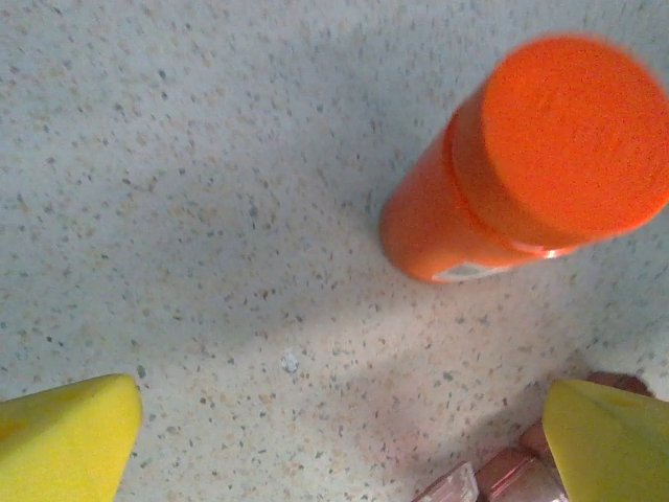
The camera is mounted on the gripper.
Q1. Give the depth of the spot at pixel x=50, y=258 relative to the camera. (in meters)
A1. 0.180

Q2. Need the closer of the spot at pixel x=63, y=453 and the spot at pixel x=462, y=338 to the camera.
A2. spot at pixel x=63, y=453

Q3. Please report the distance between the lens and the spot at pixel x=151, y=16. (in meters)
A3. 0.206

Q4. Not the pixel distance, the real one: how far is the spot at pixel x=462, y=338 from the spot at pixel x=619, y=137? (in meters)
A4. 0.119

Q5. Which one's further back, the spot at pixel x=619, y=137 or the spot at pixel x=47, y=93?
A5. spot at pixel x=47, y=93

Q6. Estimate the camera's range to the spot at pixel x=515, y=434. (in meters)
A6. 0.185

